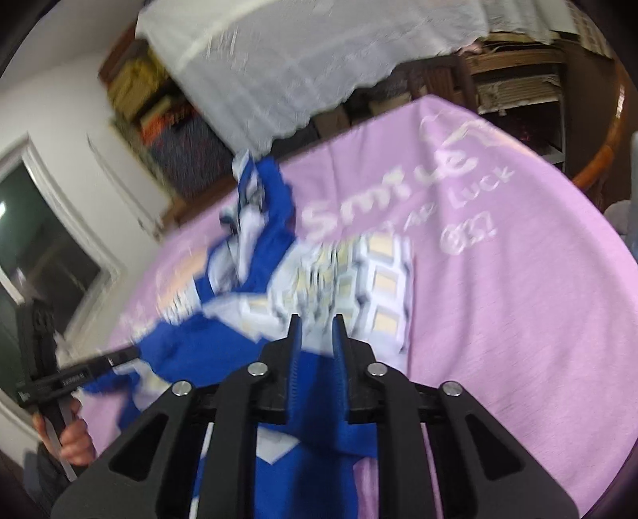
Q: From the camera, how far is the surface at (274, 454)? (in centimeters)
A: Roughly 12.1 cm from the viewpoint.
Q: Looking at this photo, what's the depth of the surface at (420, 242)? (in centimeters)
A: Approximately 19.8 cm.
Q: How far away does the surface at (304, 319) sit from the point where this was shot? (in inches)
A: It's about 7.6 in away.
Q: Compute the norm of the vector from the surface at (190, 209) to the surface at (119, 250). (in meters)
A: Around 0.536 m.
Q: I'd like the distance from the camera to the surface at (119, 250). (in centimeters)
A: Looks like 108.7 cm.
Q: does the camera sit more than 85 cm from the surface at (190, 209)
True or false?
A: True.
